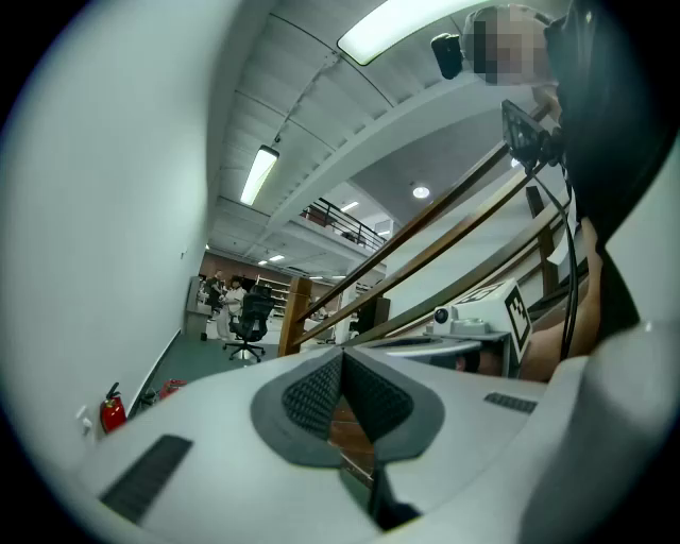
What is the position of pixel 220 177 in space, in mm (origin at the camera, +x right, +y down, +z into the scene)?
(-1895, -1467, 1991)

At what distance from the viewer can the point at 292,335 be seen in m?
1.35

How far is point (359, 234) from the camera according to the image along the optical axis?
4.87m

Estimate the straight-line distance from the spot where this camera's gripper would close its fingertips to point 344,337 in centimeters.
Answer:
450.3

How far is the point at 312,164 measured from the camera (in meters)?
1.71

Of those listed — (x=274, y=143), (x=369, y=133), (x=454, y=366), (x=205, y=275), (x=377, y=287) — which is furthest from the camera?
(x=205, y=275)

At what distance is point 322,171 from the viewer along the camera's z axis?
1601 mm

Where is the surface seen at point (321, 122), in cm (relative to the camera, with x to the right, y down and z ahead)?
(-17.0, -136.0, 116.3)

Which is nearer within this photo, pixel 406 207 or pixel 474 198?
pixel 474 198

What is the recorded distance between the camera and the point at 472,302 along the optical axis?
0.14 metres

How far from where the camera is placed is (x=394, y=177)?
3.82m

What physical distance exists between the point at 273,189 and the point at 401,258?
229.5 centimetres

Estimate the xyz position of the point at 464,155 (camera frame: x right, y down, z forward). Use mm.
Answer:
(2777, -2553, 2568)

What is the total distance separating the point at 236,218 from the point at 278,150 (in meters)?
2.59

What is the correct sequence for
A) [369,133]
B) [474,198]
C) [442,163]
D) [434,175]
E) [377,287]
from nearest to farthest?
[377,287] < [369,133] < [474,198] < [442,163] < [434,175]

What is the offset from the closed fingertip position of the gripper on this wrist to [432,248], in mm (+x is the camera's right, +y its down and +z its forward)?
(400, -150, 533)

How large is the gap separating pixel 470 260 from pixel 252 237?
5.09 m

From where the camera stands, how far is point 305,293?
1.46m

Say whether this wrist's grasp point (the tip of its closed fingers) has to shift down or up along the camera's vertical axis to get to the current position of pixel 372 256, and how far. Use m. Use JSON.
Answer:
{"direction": "up", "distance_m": 0.132}

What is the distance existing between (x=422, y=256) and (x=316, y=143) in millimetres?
1586

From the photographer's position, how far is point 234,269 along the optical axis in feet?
18.66

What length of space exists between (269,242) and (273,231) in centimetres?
147.7

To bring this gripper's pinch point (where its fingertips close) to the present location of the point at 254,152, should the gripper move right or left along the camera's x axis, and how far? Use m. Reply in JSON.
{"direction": "left", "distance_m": 1.035}

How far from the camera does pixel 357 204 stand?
4.96 meters

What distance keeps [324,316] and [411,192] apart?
5.07m

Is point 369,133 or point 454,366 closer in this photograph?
point 454,366

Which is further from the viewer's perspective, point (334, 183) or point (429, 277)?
point (429, 277)
